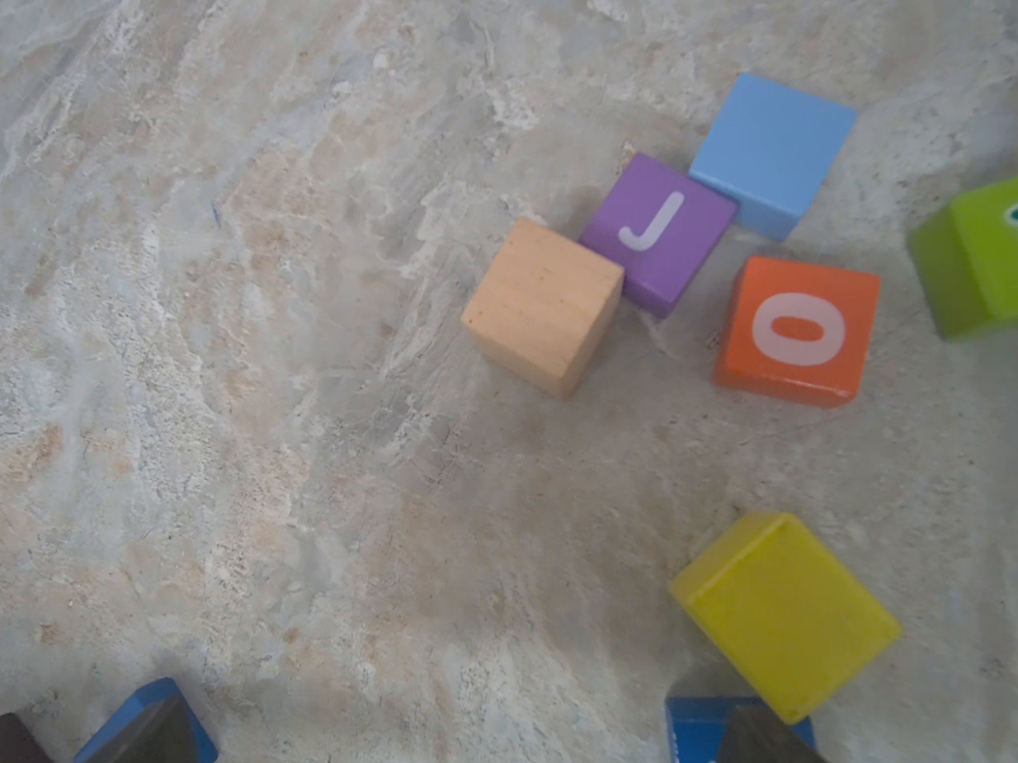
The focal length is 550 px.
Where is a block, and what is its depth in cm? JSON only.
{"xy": [770, 595], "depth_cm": 11.8}
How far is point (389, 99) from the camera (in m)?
0.190
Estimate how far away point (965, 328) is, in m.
0.132
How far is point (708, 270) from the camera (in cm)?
15.7
